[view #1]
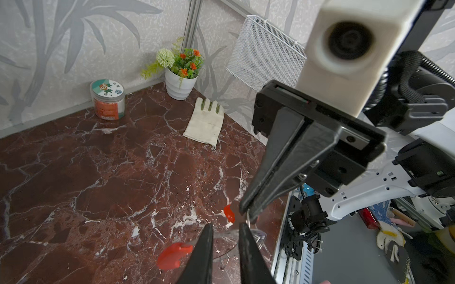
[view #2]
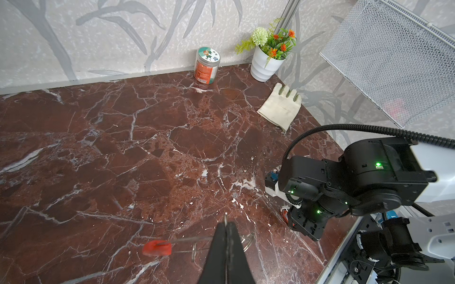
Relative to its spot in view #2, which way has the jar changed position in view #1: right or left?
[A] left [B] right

[A] left

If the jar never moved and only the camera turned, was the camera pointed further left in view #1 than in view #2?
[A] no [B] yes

[A] no

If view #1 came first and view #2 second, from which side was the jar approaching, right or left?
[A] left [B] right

[A] left

